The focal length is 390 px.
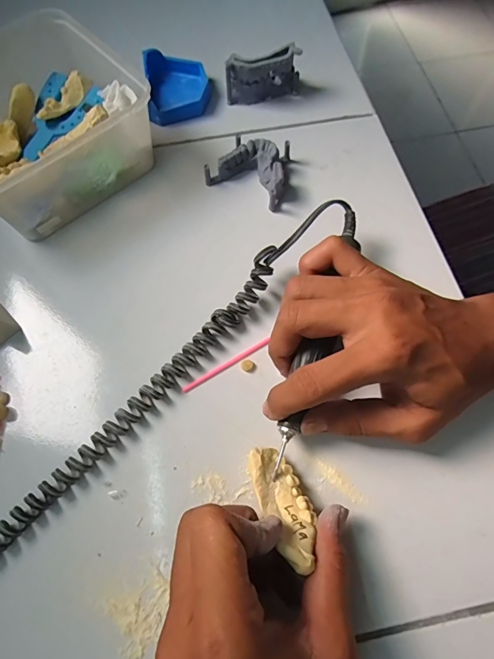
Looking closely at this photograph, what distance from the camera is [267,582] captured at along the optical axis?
0.726ft

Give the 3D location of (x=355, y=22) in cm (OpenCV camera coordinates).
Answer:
(45.2, -127.9, 163.8)

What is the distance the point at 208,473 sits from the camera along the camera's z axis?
0.259 metres

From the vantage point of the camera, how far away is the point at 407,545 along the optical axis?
241 millimetres

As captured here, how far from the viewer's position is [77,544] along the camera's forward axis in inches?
9.56

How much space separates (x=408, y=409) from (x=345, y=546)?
93 mm

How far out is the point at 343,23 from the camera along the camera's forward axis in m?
1.700

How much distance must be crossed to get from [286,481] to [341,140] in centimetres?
30.7

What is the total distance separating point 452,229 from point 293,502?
1.238 m

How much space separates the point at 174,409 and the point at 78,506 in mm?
85

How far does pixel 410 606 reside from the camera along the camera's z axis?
228 millimetres

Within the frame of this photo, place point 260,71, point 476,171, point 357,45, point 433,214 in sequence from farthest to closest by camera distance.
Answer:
point 357,45
point 476,171
point 433,214
point 260,71

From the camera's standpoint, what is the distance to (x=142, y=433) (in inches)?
10.63

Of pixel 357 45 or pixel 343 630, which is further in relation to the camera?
pixel 357 45

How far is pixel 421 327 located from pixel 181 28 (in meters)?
0.736

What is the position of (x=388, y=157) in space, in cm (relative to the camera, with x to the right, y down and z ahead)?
(12.9, -15.8, 36.0)

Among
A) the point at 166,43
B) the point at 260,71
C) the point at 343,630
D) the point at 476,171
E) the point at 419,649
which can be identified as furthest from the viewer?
the point at 476,171

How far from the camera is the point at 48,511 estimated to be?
0.824 ft

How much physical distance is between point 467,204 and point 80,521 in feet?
4.519

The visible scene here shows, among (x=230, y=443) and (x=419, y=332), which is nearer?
(x=419, y=332)

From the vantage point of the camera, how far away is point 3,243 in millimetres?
350

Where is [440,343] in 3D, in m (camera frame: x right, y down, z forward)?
(0.108, 0.008, 0.219)

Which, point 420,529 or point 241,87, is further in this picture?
point 241,87
